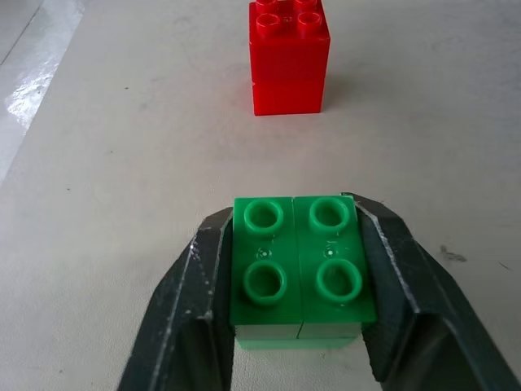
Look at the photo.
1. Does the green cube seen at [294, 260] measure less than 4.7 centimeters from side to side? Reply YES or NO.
YES.
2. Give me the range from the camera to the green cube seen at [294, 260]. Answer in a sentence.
The camera sees the green cube seen at [294, 260] at a depth of 7.8 centimeters.
